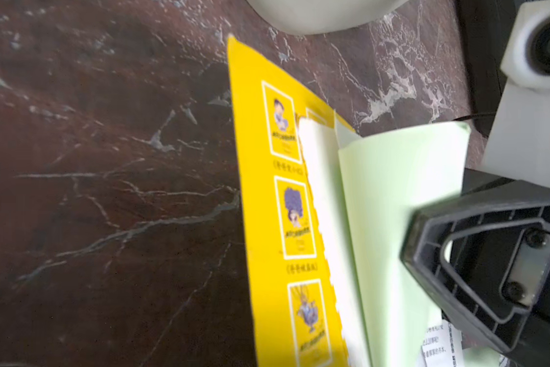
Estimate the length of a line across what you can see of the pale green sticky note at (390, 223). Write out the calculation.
True size ~ 6.8 cm
Opposite edges: (369, 353), (406, 128)
Size in the image = sqrt((406 - 369)**2 + (353 - 128)**2) = 228 px
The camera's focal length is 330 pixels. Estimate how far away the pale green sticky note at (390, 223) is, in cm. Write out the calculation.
Distance = focal length * true size / size in the image = 330 * 6.8 / 228 = 9.8 cm
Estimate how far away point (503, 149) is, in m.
0.17
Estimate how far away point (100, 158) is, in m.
0.13
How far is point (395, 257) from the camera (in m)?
0.10
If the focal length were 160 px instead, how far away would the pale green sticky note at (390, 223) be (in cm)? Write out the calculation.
Distance = focal length * true size / size in the image = 160 * 6.8 / 228 = 4.8 cm
